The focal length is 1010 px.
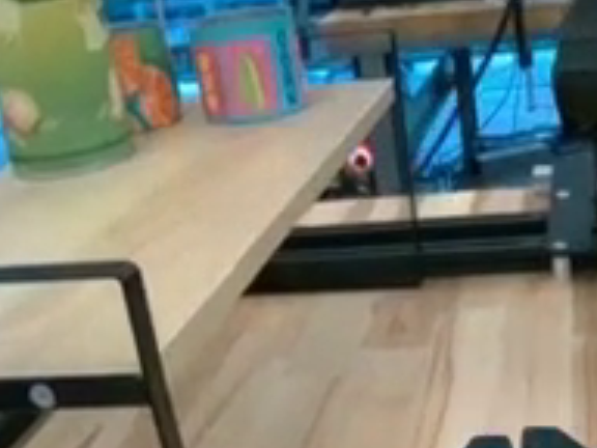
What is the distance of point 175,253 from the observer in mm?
398

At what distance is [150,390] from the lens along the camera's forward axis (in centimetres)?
30.5

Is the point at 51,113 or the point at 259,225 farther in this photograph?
the point at 51,113

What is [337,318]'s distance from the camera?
67.4cm

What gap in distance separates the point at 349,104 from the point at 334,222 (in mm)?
221

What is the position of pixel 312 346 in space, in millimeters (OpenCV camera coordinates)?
(10, 78, 639)

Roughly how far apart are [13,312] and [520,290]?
39.1 centimetres

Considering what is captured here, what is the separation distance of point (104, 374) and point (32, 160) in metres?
0.264

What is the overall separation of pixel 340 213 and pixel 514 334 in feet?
0.814

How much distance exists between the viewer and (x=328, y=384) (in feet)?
1.933

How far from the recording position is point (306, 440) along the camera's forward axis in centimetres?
53.6

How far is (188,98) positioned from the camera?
681 mm

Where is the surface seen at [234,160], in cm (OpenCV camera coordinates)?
(-3.0, -3.1, 51.9)

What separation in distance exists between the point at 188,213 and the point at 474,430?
0.623 ft

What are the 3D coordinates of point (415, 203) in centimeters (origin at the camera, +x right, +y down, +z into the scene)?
(9.7, -1.6, 82.1)

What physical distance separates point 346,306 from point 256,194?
0.820ft

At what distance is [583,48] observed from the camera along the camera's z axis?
0.635 m

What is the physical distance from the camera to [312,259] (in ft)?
2.392

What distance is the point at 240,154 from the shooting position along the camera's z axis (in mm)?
531
